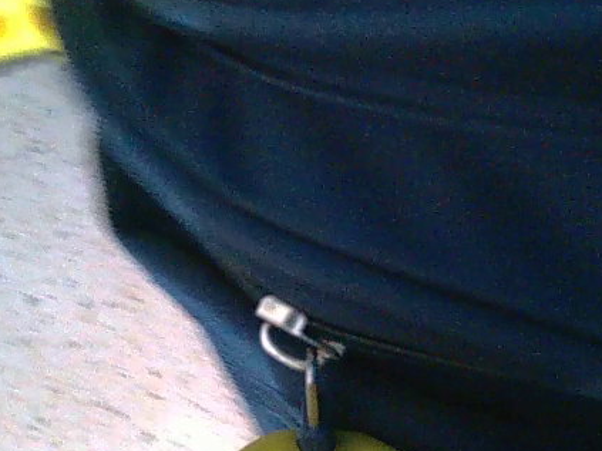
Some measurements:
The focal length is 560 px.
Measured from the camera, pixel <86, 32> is 99 millimeters away.
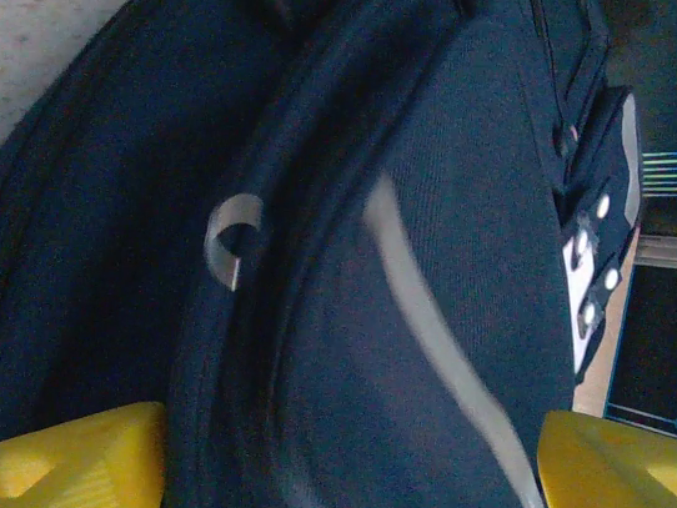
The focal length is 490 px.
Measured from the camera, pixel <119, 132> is 131 millimeters away.
